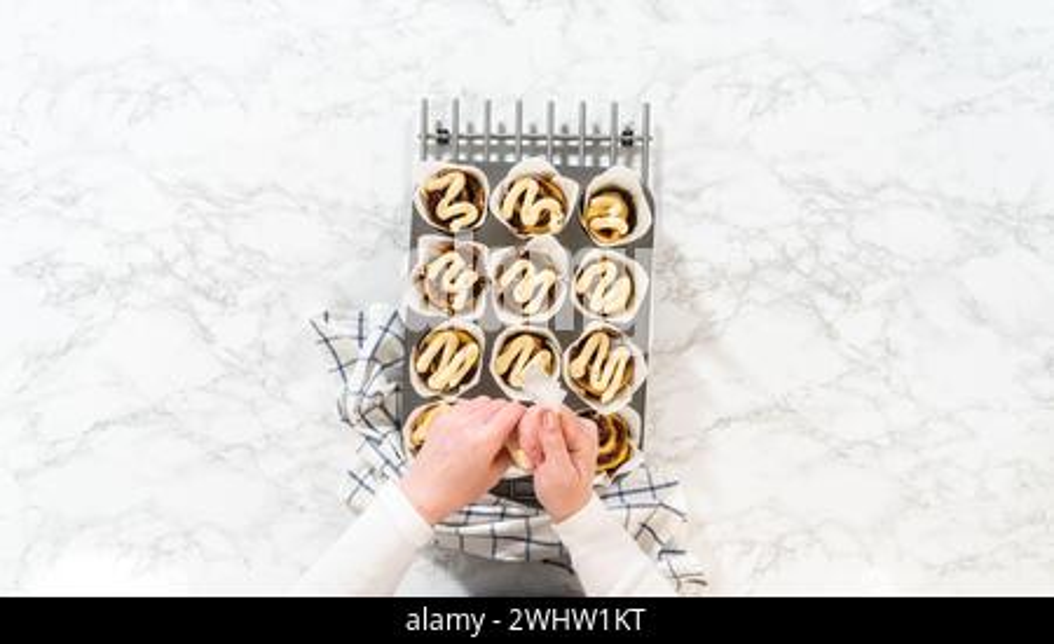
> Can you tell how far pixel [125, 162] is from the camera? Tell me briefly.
Pixel [125, 162] lies at roughly 1.80 meters from the camera.
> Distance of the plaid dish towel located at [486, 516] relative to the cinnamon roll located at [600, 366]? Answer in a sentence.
As the crow flies, the cinnamon roll located at [600, 366] to the plaid dish towel located at [486, 516] is 0.20 meters.
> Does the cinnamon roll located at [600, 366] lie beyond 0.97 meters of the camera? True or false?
true
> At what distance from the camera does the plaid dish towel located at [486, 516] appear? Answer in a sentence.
The plaid dish towel located at [486, 516] is at a depth of 1.71 meters.
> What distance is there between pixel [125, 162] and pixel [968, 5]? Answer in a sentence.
The vector from pixel [125, 162] to pixel [968, 5] has a length of 0.95 meters.
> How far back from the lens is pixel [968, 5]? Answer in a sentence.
From where the picture was taken, pixel [968, 5] is about 1.81 meters away.
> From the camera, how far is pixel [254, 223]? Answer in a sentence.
Seen from the camera, pixel [254, 223] lies at a depth of 1.80 meters.
